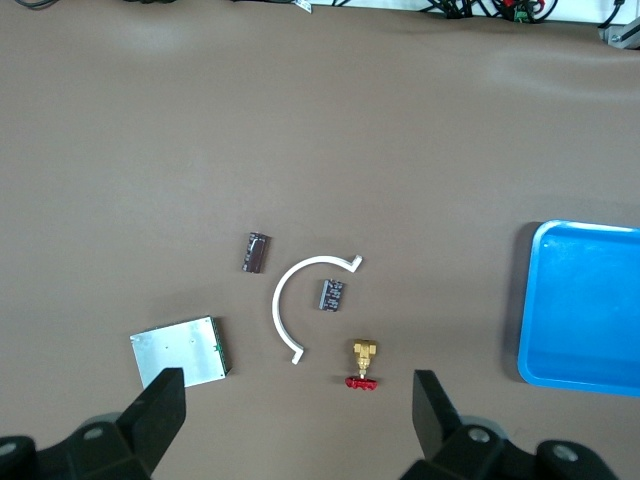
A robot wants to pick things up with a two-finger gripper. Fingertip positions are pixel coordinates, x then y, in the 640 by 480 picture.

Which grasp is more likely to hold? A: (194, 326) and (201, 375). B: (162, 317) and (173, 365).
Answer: B

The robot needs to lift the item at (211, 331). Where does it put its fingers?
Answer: [[175, 315], [188, 365]]

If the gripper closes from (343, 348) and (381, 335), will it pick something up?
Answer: Yes

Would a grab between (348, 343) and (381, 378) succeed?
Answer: Yes

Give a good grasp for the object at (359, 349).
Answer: [[350, 361], [373, 363]]

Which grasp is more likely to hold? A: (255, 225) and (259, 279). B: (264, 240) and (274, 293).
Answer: A

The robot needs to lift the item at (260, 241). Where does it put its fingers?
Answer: [[242, 249], [270, 255]]

